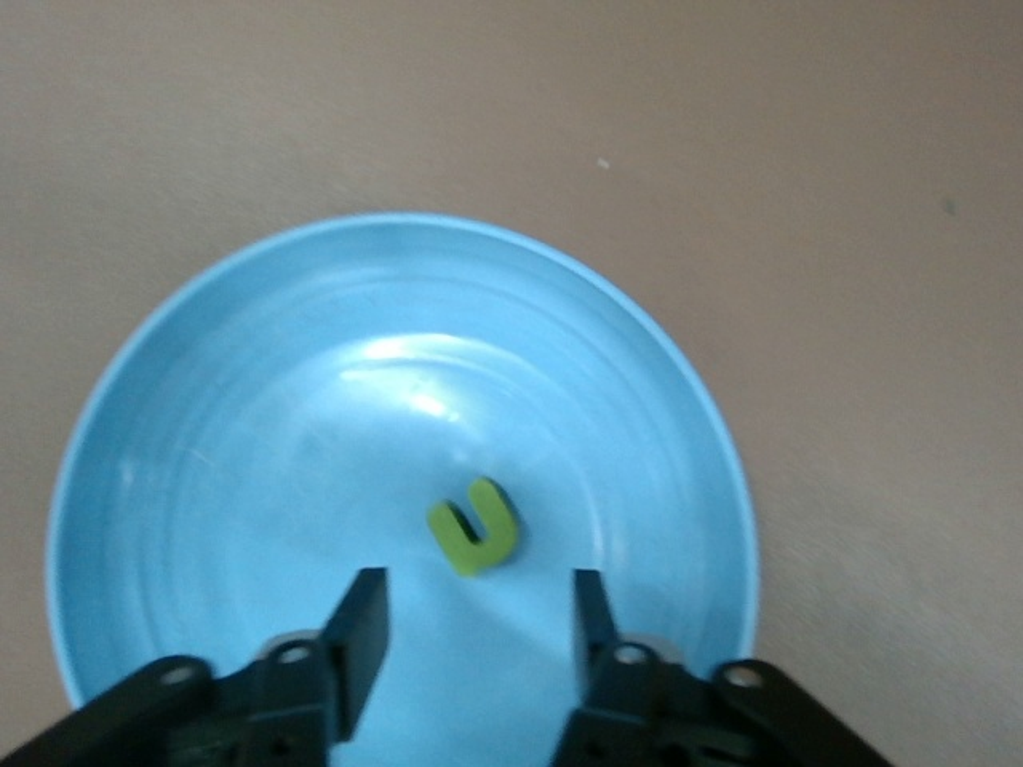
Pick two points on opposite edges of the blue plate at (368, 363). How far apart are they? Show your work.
Actual size ≈ 19.2 cm
Opposite edges: (56, 490), (745, 490)
Apparent size = 745 - 56 = 689 px
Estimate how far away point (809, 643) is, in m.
0.19
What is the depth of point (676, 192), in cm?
19.9
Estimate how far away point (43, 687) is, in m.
0.20
